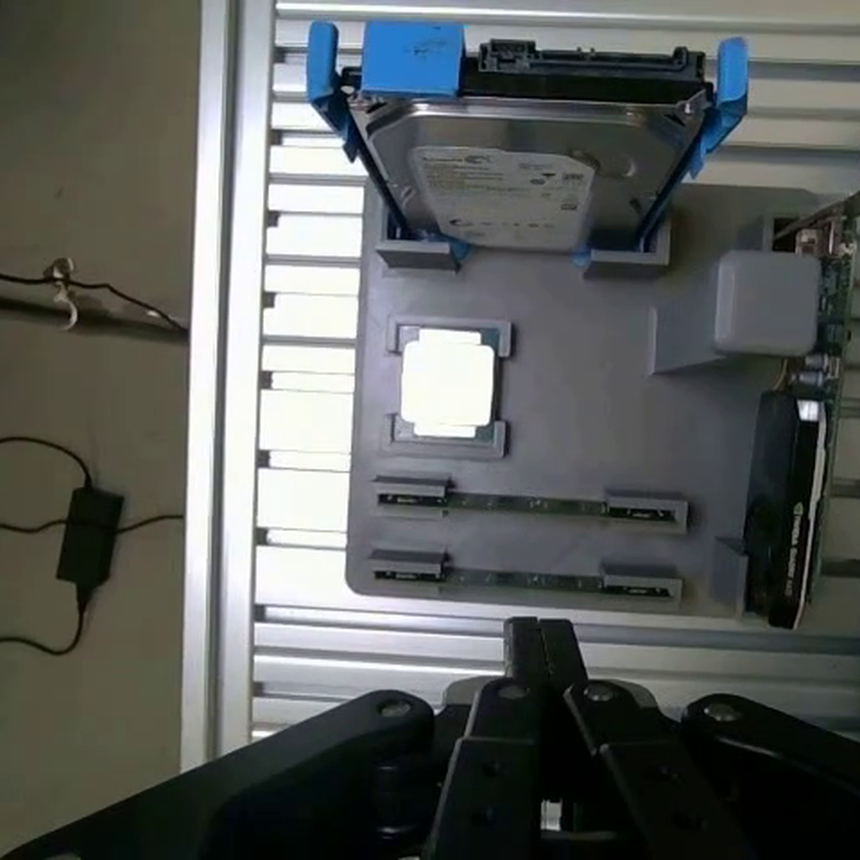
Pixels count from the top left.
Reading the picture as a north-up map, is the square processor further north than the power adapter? yes
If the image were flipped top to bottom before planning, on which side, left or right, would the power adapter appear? left
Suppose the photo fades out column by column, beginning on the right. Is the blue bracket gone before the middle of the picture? yes
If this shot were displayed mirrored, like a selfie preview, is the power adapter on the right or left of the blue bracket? right
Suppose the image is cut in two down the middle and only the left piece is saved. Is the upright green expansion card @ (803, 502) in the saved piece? no
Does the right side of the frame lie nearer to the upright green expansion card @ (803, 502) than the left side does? yes
